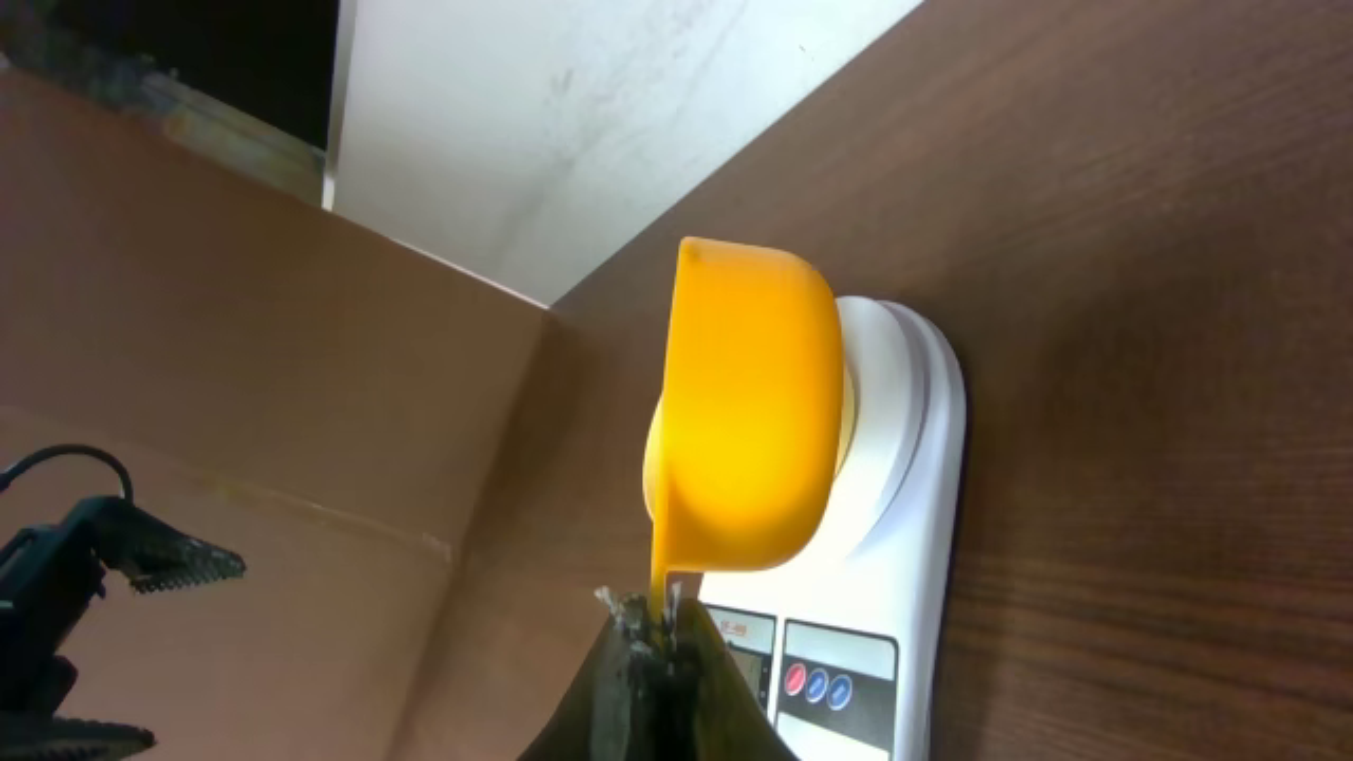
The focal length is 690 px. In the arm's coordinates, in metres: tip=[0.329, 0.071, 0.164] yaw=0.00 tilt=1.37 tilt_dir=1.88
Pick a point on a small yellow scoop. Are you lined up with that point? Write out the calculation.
Small yellow scoop: pixel (740, 455)
Spot straight below the gripper: below the picture
Gap right in the picture ≈ 0.016 m
Gap up in the picture ≈ 0.022 m
Picture right, in the arm's axes = (cos(yaw), sin(yaw)) = (cos(0.00), sin(0.00)) = (1.000, 0.000)
Picture up, in the arm's axes = (-sin(yaw), cos(yaw)) = (0.000, 1.000)
Move = gap right × picture right + gap up × picture up = 0.016 × (1.000, 0.000) + 0.022 × (0.000, 1.000) = (0.016, 0.022) m
New position = tip + move = (0.329, 0.071) + (0.016, 0.022) = (0.345, 0.093) m
Distance to move = √(0.016² + 0.022²) = 0.027 m
Lined up (within 0.02 m)? 0.027 ≥ 0.02, so no
